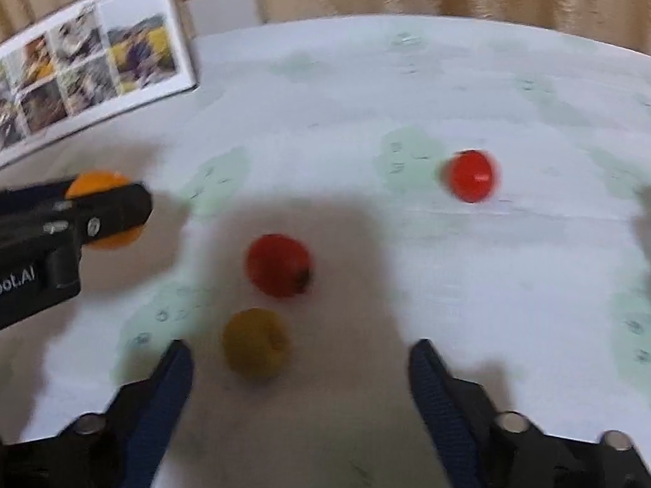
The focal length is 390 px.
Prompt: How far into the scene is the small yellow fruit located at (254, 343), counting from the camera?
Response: 13.5 cm.

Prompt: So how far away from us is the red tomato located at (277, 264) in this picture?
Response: 15.5 cm.

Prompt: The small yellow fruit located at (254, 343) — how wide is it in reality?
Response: 2.5 cm.

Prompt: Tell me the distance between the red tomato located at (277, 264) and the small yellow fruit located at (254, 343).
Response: 3.5 cm.

